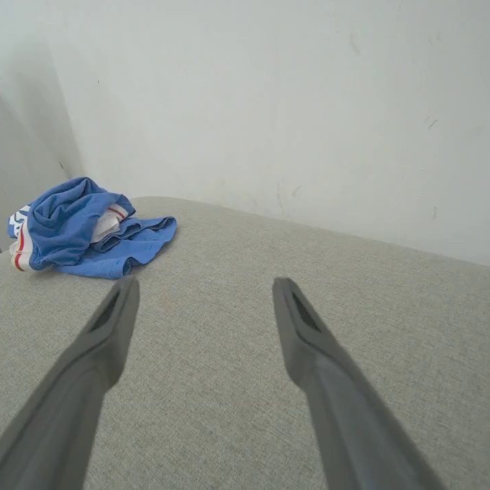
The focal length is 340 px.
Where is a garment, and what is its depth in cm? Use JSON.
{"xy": [77, 232], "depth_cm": 40.7}
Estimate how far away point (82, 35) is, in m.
0.836
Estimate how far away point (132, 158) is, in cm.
92.5
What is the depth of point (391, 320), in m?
0.276
